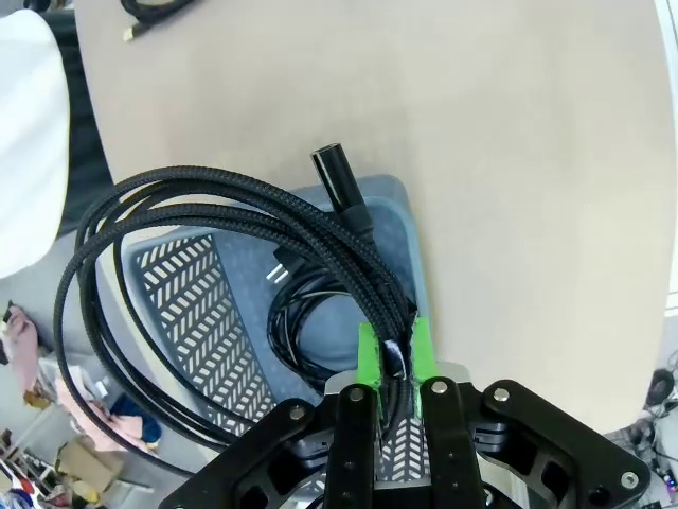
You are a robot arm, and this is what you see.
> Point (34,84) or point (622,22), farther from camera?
Point (34,84).
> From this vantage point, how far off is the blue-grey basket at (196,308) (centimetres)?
34.8 centimetres.
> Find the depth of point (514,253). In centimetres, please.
33.6 centimetres.
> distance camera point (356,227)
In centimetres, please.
13.5 centimetres.
